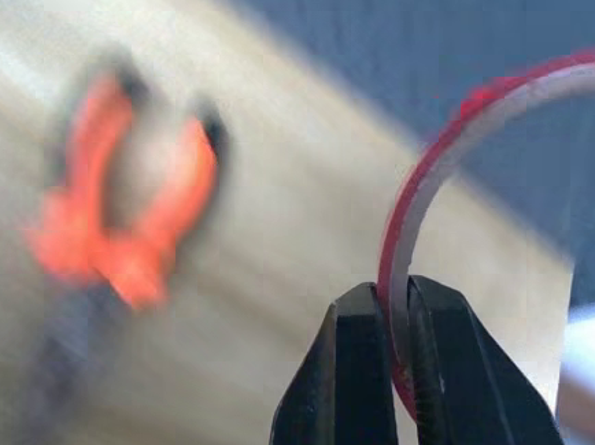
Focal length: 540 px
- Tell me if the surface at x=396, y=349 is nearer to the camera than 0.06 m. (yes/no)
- no
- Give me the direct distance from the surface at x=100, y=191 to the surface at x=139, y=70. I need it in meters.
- About 0.06 m, straight-line.
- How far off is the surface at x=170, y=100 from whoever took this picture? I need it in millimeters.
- Maybe 250 mm.
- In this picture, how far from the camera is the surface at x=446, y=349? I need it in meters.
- Close to 0.07 m.
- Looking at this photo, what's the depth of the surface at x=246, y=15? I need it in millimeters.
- It's roughly 269 mm from the lens.
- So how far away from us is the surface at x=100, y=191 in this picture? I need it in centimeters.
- The camera is 22 cm from the surface at x=100, y=191.
